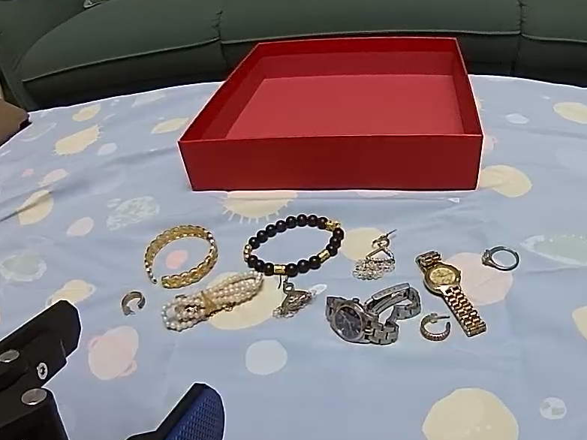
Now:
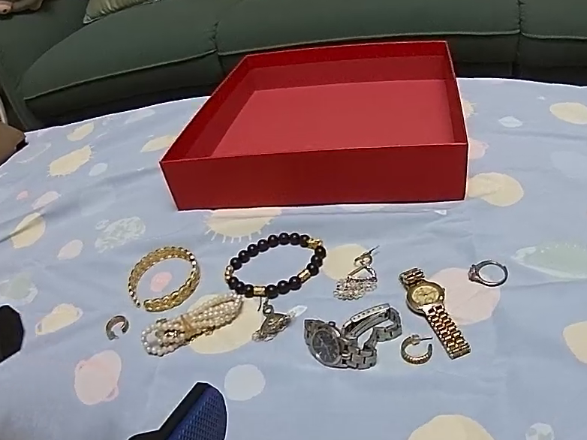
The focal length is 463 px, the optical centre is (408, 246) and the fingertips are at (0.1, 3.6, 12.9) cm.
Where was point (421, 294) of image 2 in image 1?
[439, 275]
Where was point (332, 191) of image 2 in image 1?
[348, 177]
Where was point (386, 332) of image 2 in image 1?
[406, 310]
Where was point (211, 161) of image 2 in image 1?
[227, 143]
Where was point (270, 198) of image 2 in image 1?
[286, 181]
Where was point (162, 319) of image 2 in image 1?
[181, 295]
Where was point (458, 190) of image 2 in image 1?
[470, 180]
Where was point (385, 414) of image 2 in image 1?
[407, 388]
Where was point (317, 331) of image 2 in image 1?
[341, 307]
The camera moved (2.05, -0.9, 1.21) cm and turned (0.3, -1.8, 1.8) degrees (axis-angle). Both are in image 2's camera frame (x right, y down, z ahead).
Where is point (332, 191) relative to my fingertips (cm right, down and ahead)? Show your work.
In image 1: (348, 177)
Lens distortion: small
Without the rotation = (348, 177) rotated by (-0.3, 1.8, -1.8) degrees = (361, 181)
Parallax in x = 361 - 332 = 29 px
Pixels from centre = 361 - 408 = -47 px
Depth = (focal length * move right - pixels from centre * move ahead) / parallax = (463 * 2.05 - (-47) * 1.21) / 29 = (949.15 - (-56.87)) / 29 = 1006.02 / 29 = 34.7 cm
Right of the camera = (x - centre x) * depth / focal length = (332 - 408) * 34.7 / 463 = -5.7 cm
Down from the camera = (y - centre y) * depth / focal length = (191 - 246) * 34.7 / 463 = -4.1 cm
Offset = (right, down, depth) - fingertips = (-5.7, -4.1, 34.7) - (0.1, 3.6, 12.9) = (-5.8, -7.7, 21.8) cm
Would the fingertips close on that exact spot? no
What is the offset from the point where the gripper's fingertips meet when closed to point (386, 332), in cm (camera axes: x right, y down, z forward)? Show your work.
In image 1: (406, 310)
Lens distortion: small
Without the rotation = (406, 310) rotated by (-0.3, 1.8, -1.8) degrees = (423, 312)
Parallax in x = 423 - 386 = 37 px
Pixels from centre = 423 - 408 = 15 px
Depth = (focal length * move right - pixels from centre * move ahead) / parallax = (463 * 2.05 - 15 * 1.21) / 37 = (949.15 - 18.15) / 37 = 931 / 37 = 25.2 cm
Right of the camera = (x - centre x) * depth / focal length = (386 - 408) * 25.2 / 463 = -1.2 cm
Down from the camera = (y - centre y) * depth / focal length = (332 - 246) * 25.2 / 463 = 4.7 cm
Offset = (right, down, depth) - fingertips = (-1.2, 4.7, 25.2) - (0.1, 3.6, 12.9) = (-1.3, 1.1, 12.3) cm
Would the fingertips close on that exact spot? no
